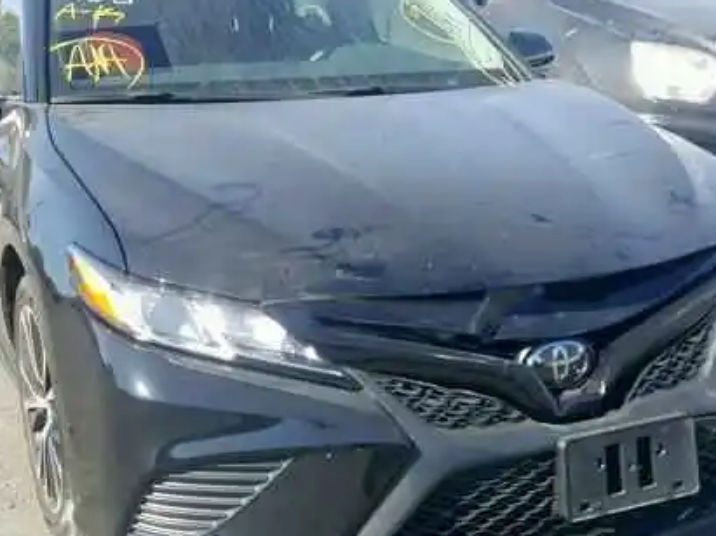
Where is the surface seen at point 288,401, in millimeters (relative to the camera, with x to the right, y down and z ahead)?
(-143, 274, 2581)

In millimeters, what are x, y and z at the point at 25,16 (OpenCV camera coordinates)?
(-1007, -761, 3839)

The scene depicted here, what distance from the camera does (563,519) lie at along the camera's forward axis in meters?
2.72

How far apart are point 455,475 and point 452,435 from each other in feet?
0.27

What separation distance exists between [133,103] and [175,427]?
1333 millimetres

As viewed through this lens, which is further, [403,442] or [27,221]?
[27,221]

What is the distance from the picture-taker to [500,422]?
8.69 feet

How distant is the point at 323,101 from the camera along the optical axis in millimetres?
3720

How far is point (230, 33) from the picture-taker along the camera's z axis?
396 cm

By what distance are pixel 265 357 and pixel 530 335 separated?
56 cm

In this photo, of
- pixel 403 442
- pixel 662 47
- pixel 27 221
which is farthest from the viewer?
pixel 662 47

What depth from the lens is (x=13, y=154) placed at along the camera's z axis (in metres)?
3.56

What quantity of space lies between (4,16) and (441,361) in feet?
7.44

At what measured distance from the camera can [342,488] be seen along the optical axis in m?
2.60

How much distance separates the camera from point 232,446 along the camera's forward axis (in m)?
2.60

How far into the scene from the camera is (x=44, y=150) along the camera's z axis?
334 centimetres

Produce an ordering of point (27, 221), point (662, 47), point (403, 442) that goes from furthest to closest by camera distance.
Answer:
point (662, 47), point (27, 221), point (403, 442)

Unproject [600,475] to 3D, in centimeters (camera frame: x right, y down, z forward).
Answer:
(52, 45, 270)

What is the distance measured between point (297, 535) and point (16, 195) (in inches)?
52.3

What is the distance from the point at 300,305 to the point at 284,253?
176mm

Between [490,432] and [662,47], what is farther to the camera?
[662,47]

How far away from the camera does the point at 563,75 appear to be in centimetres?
619
